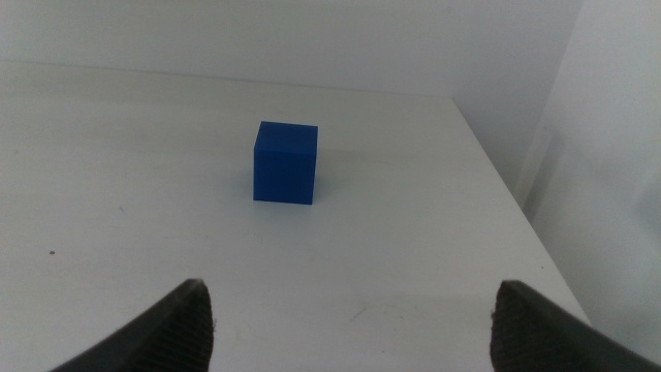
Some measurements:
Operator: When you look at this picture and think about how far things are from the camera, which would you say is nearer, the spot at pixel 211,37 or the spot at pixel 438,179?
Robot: Pretty sure it's the spot at pixel 438,179.
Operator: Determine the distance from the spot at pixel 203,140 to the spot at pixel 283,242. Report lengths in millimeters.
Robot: Around 169 millimetres, point to point.
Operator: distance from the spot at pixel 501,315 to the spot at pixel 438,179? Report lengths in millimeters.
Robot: Best guess: 366 millimetres.
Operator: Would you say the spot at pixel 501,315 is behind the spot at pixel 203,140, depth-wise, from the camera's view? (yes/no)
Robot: No
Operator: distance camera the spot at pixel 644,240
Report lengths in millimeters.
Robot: That's 461 millimetres.
